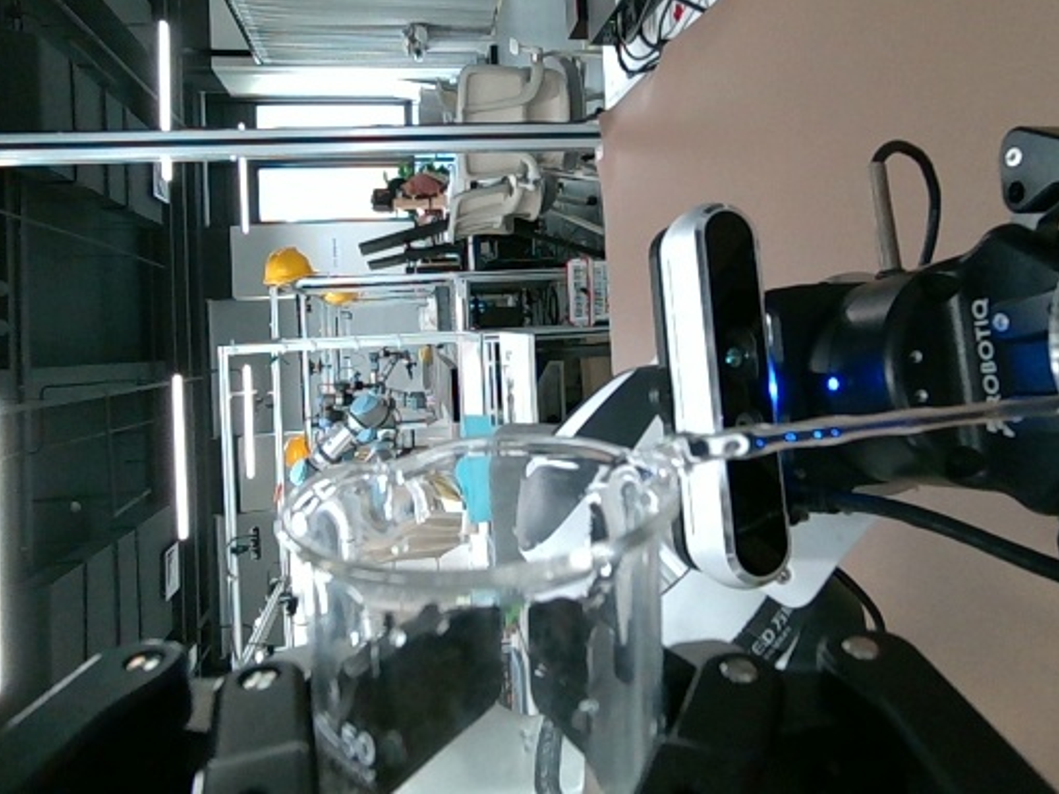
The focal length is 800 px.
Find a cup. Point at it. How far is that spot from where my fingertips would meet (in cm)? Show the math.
Where the fingertips would meet: pixel (520, 591), depth ≈ 16.4 cm
Cup: pixel (477, 575), depth ≈ 9.1 cm
Forward = object depth - fingertip depth = 9.1 - 16.4 = -7.3 cm
Right of the fingertips ≈ 0.0 cm
Down from the fingertips ≈ -2.8 cm
Total distance = sqrt(forward^2 + right^2 + down^2) = sqrt((-7.3)^2 + 0.0^2 + (-2.8)^2) = 7.8 cm
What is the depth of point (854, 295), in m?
0.277
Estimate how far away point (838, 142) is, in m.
0.636
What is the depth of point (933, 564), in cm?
54.5
